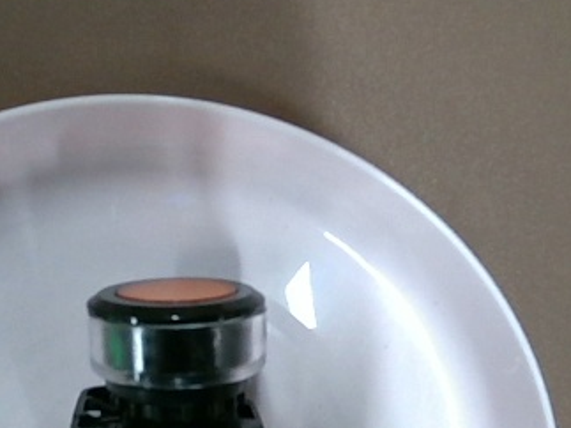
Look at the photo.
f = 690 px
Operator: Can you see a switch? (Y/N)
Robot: Y
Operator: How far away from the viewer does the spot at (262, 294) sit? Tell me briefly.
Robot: The spot at (262, 294) sits about 13.9 cm away.
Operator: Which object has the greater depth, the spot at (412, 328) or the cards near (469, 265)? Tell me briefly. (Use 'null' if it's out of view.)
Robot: null
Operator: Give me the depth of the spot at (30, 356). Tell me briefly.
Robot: Somewhere near 14.7 cm.
